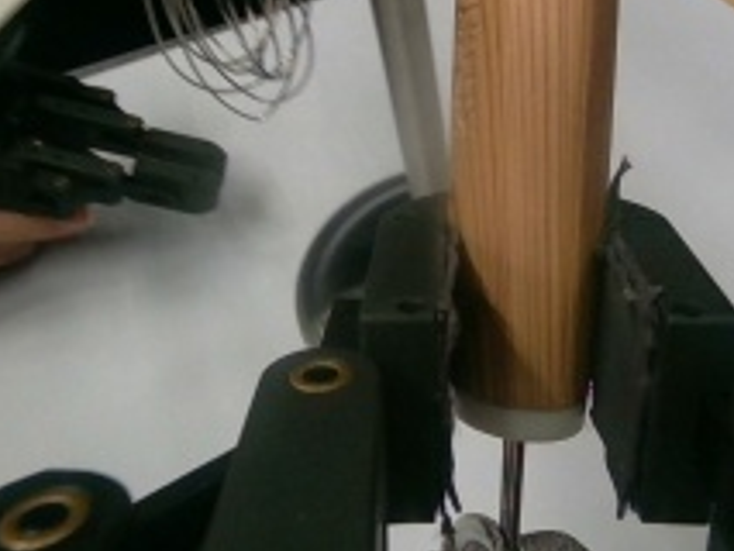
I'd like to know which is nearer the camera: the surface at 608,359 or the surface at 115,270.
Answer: the surface at 608,359
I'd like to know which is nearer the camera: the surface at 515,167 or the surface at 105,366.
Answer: the surface at 515,167
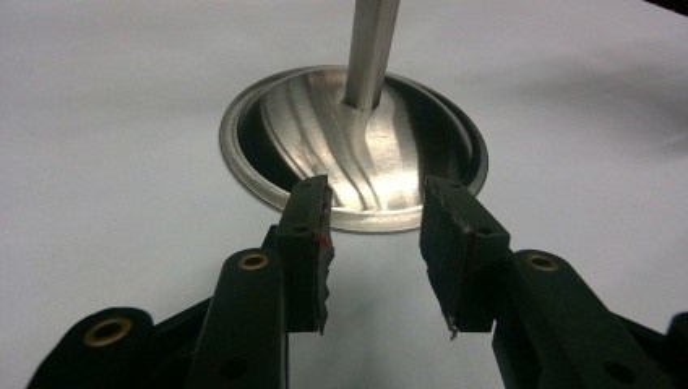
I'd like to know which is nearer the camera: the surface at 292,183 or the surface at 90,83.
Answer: the surface at 292,183
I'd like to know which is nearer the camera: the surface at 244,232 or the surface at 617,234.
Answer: the surface at 244,232
